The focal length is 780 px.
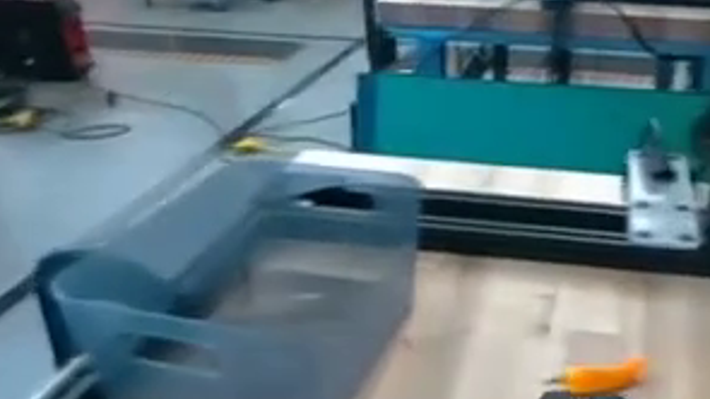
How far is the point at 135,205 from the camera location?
296.4 cm

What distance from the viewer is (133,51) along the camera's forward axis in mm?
4847

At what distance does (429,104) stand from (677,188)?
969 mm

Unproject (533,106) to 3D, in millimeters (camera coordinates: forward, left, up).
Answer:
(1460, -335, 175)

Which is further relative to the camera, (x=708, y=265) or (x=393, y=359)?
(x=708, y=265)

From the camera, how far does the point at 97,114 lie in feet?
12.759

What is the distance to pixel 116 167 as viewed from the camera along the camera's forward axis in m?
3.306

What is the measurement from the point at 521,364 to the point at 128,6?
5.487 meters

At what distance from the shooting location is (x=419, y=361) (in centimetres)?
46.5

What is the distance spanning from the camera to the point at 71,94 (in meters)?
4.142

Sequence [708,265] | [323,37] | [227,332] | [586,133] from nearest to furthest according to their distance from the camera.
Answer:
[227,332] < [708,265] < [586,133] < [323,37]

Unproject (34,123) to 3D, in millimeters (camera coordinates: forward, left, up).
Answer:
(3816, 1361, 311)

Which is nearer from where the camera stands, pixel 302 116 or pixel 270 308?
pixel 270 308

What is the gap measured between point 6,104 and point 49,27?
1.436 feet

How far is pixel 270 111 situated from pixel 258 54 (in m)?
1.021

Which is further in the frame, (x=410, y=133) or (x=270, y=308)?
(x=410, y=133)

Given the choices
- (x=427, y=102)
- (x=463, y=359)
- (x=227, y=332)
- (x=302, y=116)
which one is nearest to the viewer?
(x=227, y=332)

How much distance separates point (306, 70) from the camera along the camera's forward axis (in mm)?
4493

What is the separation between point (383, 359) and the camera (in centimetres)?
46.8

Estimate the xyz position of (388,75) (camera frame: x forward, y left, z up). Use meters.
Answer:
(1.608, -0.074, 0.243)

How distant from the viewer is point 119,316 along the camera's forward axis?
0.394 m

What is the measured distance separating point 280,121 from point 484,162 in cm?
227.3

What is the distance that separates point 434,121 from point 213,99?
8.604 ft
